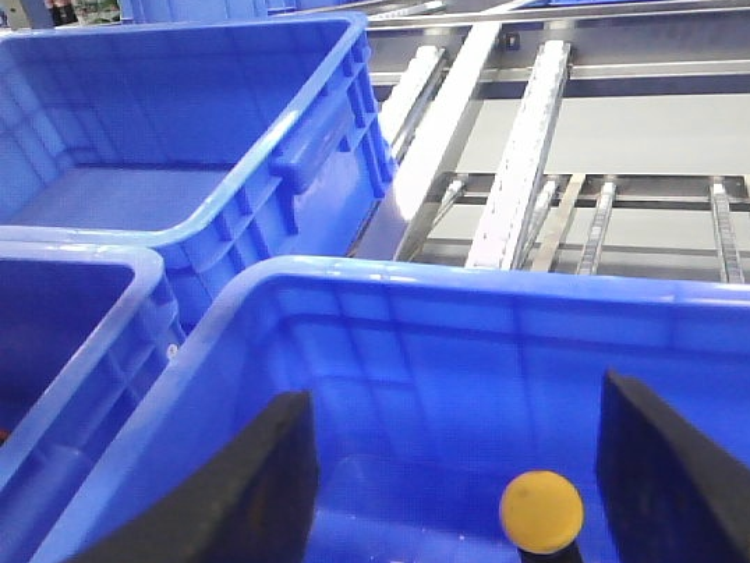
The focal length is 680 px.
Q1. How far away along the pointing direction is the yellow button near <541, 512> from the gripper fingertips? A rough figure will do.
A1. Around 16 centimetres to go.

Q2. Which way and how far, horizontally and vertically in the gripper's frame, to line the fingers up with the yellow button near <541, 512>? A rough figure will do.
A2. Shift 4 centimetres to the right and 16 centimetres down.

